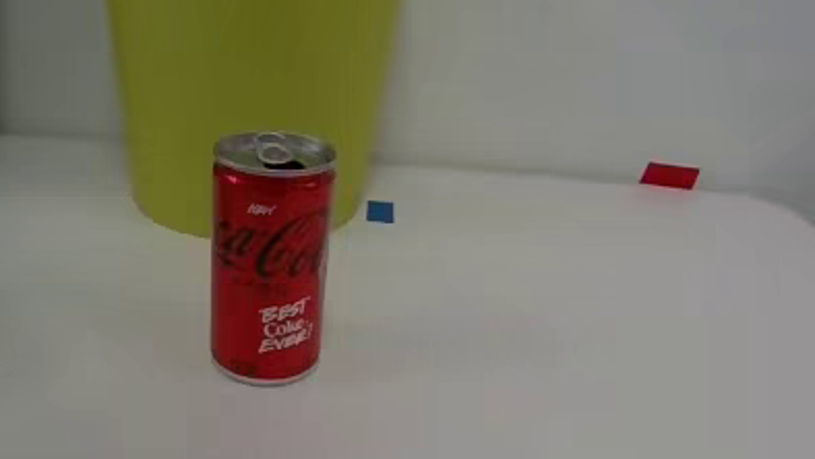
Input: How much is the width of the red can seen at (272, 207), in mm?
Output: 48 mm.
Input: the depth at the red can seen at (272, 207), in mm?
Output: 326 mm.
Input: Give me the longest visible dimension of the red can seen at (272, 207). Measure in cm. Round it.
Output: 11 cm.
